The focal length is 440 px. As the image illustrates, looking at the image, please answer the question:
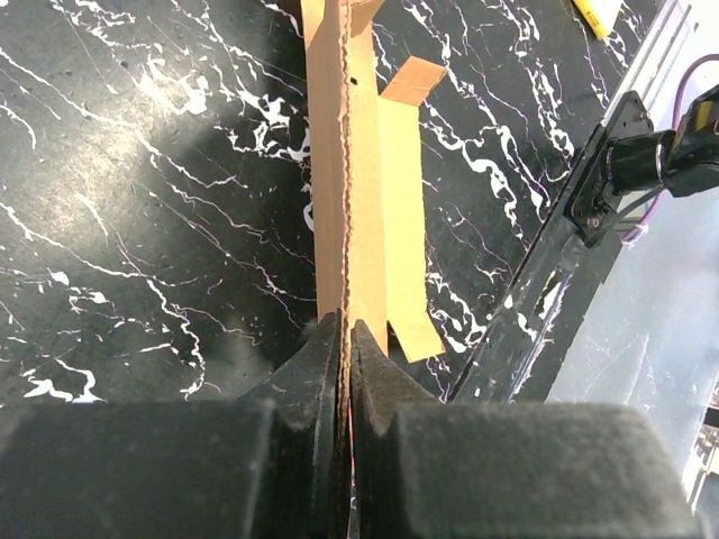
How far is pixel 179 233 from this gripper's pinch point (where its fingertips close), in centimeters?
17.3

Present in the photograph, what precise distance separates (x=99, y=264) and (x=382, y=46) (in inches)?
10.36

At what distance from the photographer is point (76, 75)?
24.6cm

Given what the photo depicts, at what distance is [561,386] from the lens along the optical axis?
1.611 ft

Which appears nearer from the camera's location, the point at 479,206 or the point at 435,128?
the point at 435,128

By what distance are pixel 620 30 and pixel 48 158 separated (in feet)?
2.001

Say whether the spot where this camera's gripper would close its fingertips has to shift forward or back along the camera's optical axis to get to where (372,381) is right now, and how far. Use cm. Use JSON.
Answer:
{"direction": "back", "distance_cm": 6.0}

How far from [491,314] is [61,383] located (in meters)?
0.350

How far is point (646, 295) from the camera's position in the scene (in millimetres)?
581

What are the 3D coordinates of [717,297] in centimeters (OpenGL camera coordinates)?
(58.6, -3.9, -69.6)

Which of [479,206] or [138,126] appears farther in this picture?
[479,206]

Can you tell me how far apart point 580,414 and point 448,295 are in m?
0.371

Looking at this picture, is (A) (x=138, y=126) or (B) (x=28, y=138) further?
(A) (x=138, y=126)

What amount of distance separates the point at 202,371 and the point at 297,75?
0.215 m

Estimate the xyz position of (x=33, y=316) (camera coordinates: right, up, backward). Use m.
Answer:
(-0.175, -0.024, -0.240)

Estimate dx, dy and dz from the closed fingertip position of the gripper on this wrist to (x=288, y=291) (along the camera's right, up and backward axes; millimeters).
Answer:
(-44, 5, -168)

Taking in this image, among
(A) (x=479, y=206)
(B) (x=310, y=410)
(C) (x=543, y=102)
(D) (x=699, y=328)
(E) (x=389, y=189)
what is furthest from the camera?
(D) (x=699, y=328)

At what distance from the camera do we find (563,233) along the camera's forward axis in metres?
0.484

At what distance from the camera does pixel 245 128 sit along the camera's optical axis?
11.66 inches

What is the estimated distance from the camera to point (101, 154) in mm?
253

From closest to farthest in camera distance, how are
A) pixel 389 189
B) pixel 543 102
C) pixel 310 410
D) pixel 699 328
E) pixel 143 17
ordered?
pixel 310 410 → pixel 143 17 → pixel 389 189 → pixel 543 102 → pixel 699 328

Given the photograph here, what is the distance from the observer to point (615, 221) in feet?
1.706

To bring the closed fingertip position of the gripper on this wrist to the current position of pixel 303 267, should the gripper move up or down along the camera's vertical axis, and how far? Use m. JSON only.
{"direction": "up", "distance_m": 0.022}

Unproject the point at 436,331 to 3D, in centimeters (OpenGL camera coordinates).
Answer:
(7.4, -5.2, -38.3)

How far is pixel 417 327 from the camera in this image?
36.6 cm

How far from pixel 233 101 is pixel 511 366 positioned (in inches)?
14.09

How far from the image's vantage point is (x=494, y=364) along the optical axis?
1.432 feet
